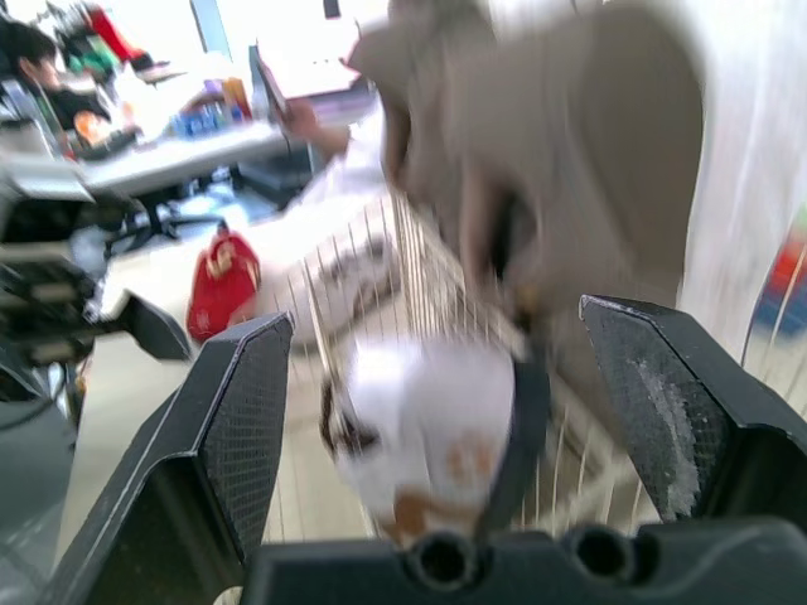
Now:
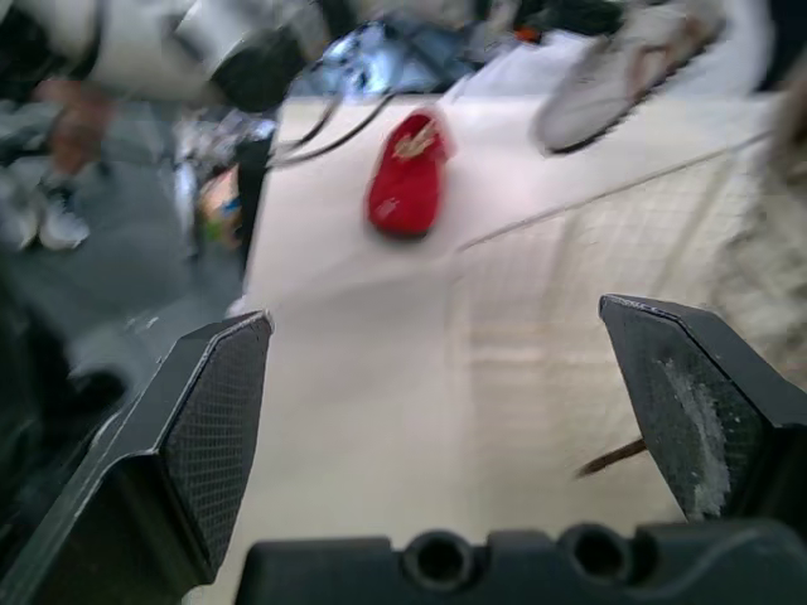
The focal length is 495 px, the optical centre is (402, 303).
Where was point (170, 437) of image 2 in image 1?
on the gripper
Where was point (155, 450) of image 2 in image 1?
on the gripper
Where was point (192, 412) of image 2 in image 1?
on the gripper
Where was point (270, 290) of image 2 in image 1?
[108, 416]
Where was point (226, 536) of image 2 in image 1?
on the gripper
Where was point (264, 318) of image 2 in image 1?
on the gripper
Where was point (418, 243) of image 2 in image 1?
hidden
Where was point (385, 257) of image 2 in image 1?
hidden
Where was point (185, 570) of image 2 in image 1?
on the gripper
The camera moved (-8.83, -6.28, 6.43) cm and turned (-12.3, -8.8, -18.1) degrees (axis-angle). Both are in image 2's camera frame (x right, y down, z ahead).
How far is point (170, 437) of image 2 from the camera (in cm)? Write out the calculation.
In image 1: it moves with the camera, so can't triangulate
Depth ≈ 6.0 cm
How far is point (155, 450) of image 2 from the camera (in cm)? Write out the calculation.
In image 1: it moves with the camera, so can't triangulate
Depth ≈ 5.8 cm
